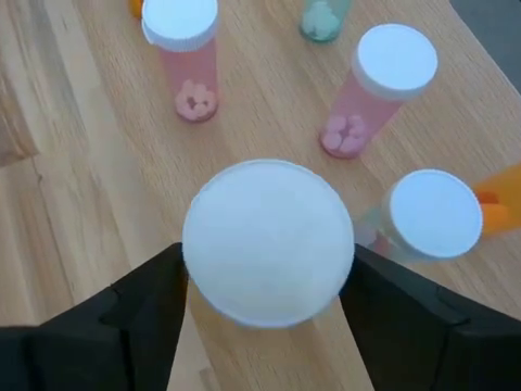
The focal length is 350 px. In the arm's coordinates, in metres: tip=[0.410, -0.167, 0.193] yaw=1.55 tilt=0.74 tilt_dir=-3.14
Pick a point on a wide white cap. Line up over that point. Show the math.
Wide white cap: at (268, 241)
Going straight down, the gripper lands at: (264, 255)
Error right in the picture: about -0.001 m
Error up in the picture: about -0.002 m
Picture right, in the arm's axes = (cos(yaw), sin(yaw)) = (cos(1.55), sin(1.55)) = (0.021, 1.000)
Picture up, in the arm's axes = (-sin(yaw), cos(yaw)) = (-1.000, 0.021)
Move = error right * picture right + error up * picture up = -0.001 * (0.021, 1.000) + (-0.002) * (-1.000, 0.021) = (0.002, -0.001) m
New position = tip + move = (0.410, -0.167) + (0.002, -0.001) = (0.412, -0.168) m
Distance to move = sqrt(0.002^2 + (-0.001)^2) = 0.002 m
Lined up before the move (within 0.02 m)? 0.002 < 0.02, so yes
